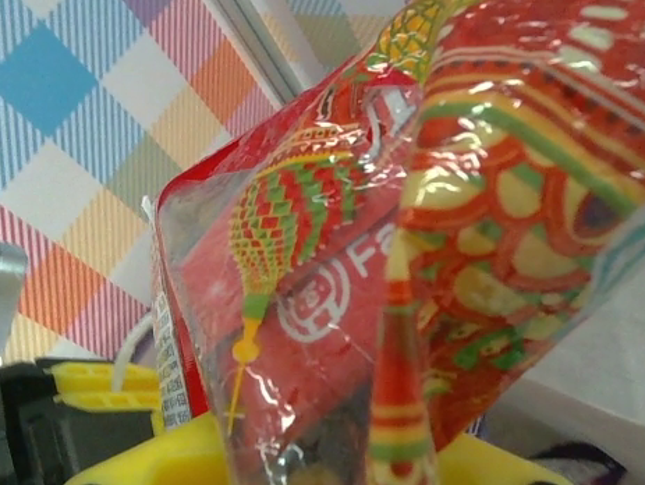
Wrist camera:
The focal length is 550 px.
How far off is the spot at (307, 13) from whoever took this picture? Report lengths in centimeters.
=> Depth: 66.9 centimeters.
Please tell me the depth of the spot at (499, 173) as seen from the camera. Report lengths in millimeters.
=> The camera is 57 millimeters from the spot at (499, 173).
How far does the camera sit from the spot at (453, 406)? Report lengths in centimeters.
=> 6.7 centimeters from the camera.
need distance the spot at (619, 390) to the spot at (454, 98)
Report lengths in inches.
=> 19.0 inches
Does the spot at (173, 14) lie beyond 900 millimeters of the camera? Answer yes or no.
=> No
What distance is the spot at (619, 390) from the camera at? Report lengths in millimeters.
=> 463 millimeters, roughly.
